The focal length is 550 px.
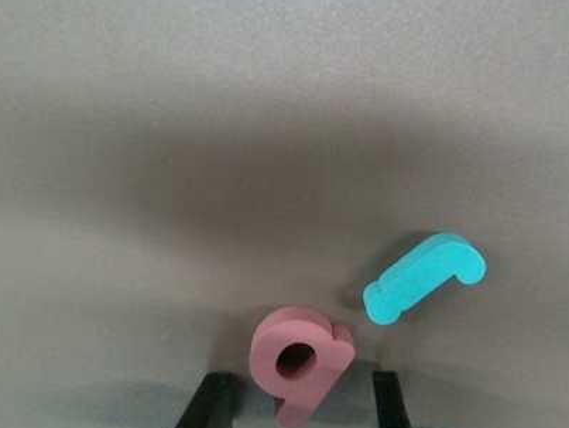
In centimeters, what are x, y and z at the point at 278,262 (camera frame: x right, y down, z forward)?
(-0.1, 1.3, 14.7)

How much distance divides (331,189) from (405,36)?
0.042 meters

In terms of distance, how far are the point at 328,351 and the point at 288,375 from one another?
1.4cm

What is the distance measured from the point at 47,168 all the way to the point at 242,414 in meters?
0.086

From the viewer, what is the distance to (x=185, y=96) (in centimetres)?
13.4

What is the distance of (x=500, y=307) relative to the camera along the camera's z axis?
0.151 m

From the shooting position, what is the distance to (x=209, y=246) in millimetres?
146

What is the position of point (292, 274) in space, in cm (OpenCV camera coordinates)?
(0.3, 1.6, 14.8)

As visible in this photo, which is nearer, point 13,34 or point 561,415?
point 13,34

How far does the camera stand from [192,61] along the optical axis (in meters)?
0.132

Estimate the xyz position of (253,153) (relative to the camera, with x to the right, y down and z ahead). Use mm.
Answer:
(-8, -15, 139)

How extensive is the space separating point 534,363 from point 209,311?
95 millimetres

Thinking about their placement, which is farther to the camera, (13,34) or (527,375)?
(527,375)

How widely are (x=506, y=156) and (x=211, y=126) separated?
76mm

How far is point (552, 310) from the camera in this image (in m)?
0.151

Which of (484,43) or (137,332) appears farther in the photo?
(137,332)

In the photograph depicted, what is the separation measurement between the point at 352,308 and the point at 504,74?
74mm

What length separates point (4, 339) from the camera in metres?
0.155

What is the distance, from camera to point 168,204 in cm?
14.3

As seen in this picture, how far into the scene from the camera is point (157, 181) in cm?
14.1

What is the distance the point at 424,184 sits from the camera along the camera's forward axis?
140 millimetres
